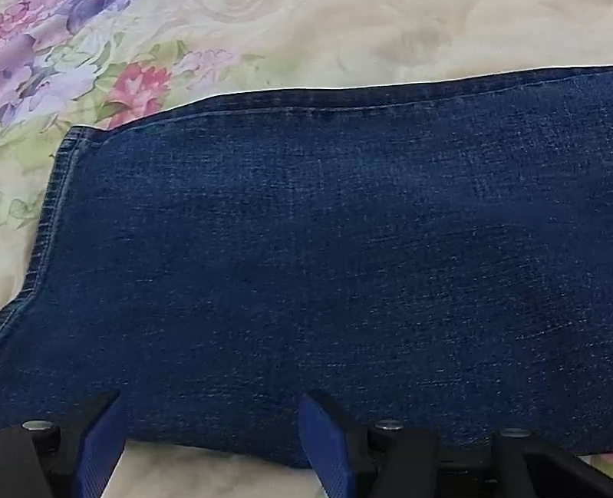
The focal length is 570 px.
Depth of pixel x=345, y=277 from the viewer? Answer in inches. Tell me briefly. From the viewpoint of this photo, pixel x=345, y=277 is 8.7 in away.
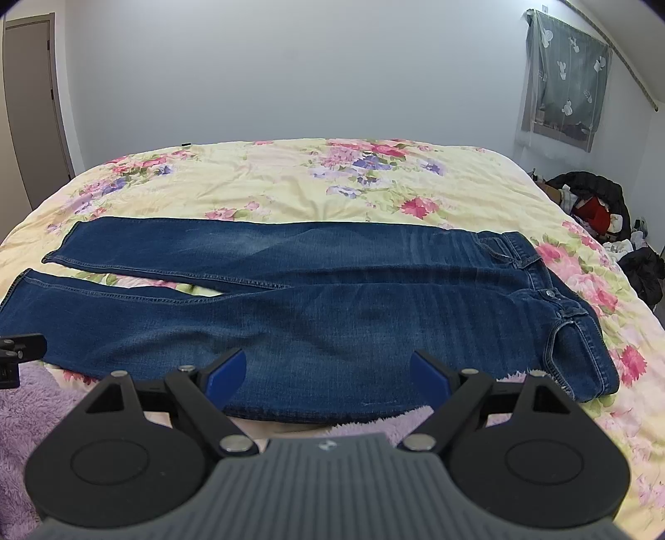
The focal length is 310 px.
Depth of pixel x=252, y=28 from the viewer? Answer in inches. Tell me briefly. From the viewpoint of this photo, pixel x=252, y=28 is 60.5 in away.
